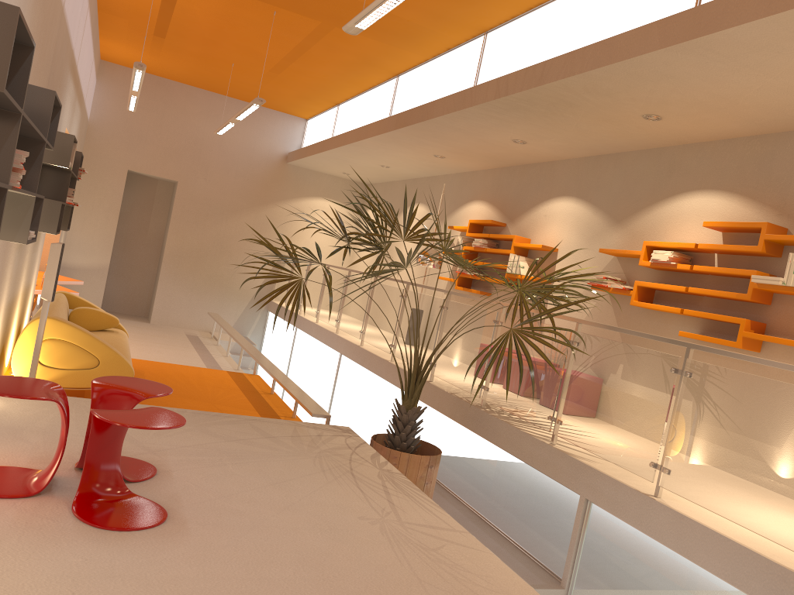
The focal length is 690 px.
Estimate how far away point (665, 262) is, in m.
5.814
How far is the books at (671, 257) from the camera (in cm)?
582.6
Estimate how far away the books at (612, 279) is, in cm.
648.5
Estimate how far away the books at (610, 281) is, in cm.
648.5
